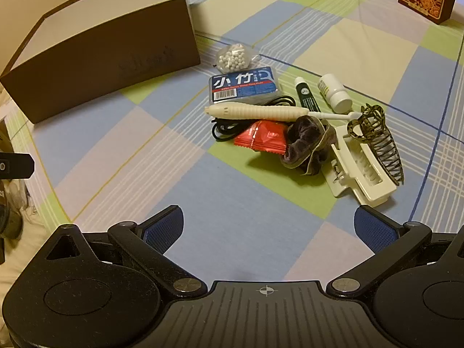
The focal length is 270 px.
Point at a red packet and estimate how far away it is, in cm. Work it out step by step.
Position in the image: (263, 136)
Edges: (242, 132), (285, 139)
Apparent size = √((285 − 242)² + (139 − 132)²) = 44 px
True size ≈ 4.4 cm
Depth = focal length × true size ÷ apparent size = 270 × 4.4 ÷ 44 = 27.0 cm
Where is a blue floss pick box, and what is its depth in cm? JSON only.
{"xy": [244, 85], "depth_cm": 31.6}
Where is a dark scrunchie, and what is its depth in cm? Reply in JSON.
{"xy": [307, 145], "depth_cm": 24.5}
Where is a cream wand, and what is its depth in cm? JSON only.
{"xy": [260, 111], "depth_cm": 28.2}
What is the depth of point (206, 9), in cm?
50.2
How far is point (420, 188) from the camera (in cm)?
25.3
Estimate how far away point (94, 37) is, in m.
0.313
